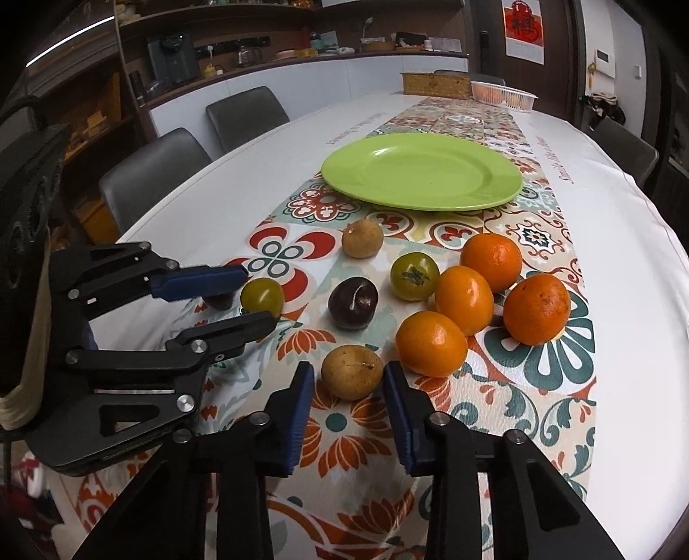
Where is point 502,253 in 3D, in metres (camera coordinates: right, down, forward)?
(0.086, -0.024, 0.130)

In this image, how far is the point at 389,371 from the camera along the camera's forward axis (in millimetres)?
109

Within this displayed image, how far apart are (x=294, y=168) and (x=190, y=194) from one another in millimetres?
188

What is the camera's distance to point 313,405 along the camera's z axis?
0.409 feet

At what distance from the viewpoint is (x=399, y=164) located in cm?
28.2

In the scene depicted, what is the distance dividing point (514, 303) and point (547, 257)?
93mm

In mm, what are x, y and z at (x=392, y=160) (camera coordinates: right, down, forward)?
(53, -167, 293)

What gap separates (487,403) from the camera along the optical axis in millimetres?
111

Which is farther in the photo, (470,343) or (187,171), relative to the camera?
(187,171)

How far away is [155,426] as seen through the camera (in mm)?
67

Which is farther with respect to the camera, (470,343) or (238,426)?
(470,343)

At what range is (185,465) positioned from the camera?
0.051 meters

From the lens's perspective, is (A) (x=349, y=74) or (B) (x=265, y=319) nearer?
(B) (x=265, y=319)

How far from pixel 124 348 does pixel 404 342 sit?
22.4 centimetres

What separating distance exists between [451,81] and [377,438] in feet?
3.556

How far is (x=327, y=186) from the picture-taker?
0.900 ft

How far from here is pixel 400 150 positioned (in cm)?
30.7

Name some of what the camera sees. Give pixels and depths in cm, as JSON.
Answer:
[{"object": "green plate", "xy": [422, 170], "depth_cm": 26.6}, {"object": "brown round fruit", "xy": [352, 373], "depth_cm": 11.0}, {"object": "dark plum", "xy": [353, 302], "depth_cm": 13.9}]
